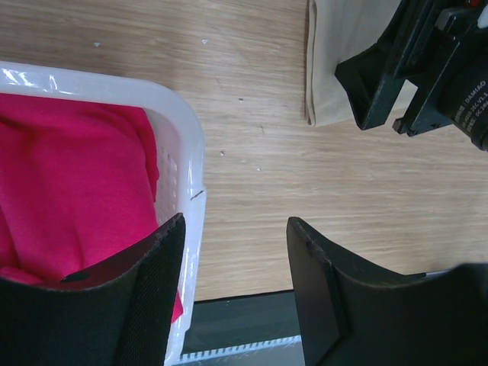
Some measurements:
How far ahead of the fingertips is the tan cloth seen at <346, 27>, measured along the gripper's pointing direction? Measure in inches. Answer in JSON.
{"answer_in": 7.9}
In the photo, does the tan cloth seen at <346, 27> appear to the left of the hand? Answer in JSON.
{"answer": false}
